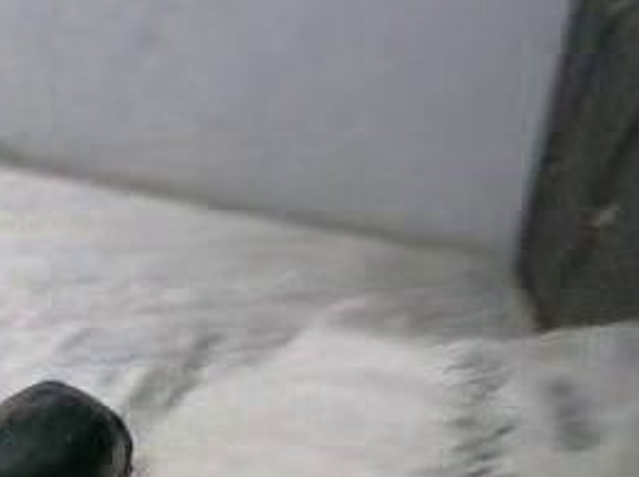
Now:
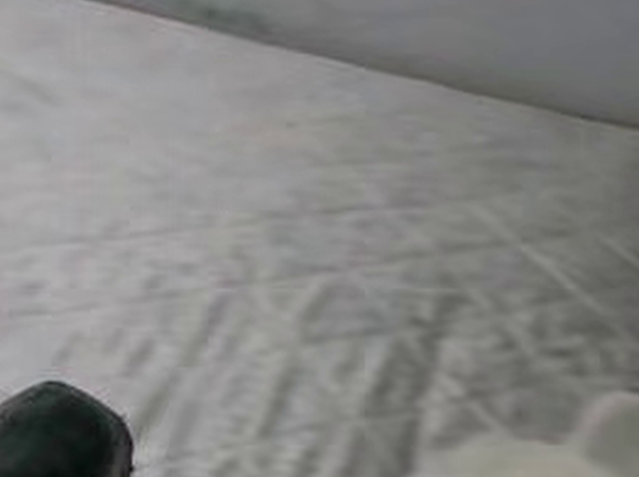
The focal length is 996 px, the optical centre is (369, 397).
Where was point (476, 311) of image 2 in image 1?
[229, 347]
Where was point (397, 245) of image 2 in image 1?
[153, 301]
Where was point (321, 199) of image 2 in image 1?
[78, 271]
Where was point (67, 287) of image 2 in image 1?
out of view
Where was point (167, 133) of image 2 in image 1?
out of view
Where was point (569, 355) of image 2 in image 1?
hidden
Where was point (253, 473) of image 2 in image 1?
hidden
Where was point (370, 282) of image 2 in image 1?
[128, 324]
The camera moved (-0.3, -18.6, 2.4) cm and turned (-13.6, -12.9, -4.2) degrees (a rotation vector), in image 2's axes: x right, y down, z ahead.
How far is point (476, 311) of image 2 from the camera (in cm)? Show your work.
Same point in image 1: (229, 347)
Lens distortion: small
Without the rotation = (229, 347) rotated by (13.6, 12.9, 4.2) degrees = (467, 100)
Shift in y = 100 - 311 = -211 px
Pixels from centre = 100 - 397 = -297 px
Depth = (focal length * move down - pixels from centre * move ahead) / shift = (996 * (-18.6) - (-297) * 2.4) / (-211) = (-18525.6 - (-712.8)) / (-211) = -17812.8 / (-211) = 84.4 cm
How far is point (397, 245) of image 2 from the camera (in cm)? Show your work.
Same point in image 1: (153, 301)
Lens distortion: small
Without the rotation = (153, 301) rotated by (13.6, 12.9, 4.2) degrees = (393, 48)
Shift in y = 48 - 245 = -197 px
Pixels from centre = 48 - 397 = -349 px
Depth = (focal length * move down - pixels from centre * move ahead) / shift = (996 * (-18.6) - (-349) * 2.4) / (-197) = (-18525.6 - (-837.6)) / (-197) = -17688 / (-197) = 89.8 cm
